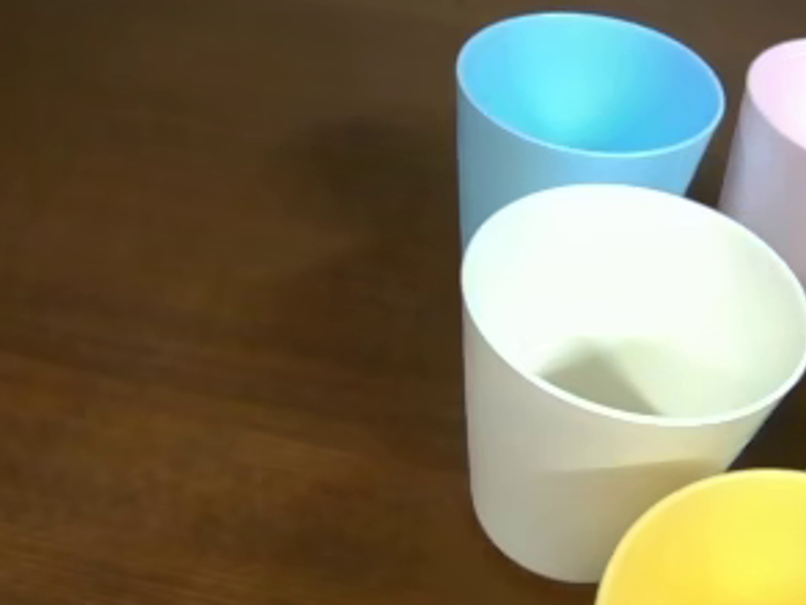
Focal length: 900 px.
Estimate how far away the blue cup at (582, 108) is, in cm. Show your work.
Physical size ~ 7.7 cm
Opposite edges: (457, 136), (715, 79)
Apparent size = sqrt((715 - 457)**2 + (136 - 79)**2) = 264 px
Depth = focal length * physical size / apparent size = 900 * 7.7 / 264 = 26.2 cm
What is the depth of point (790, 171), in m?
0.244
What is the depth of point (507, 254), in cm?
21.2
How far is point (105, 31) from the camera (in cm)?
42.2
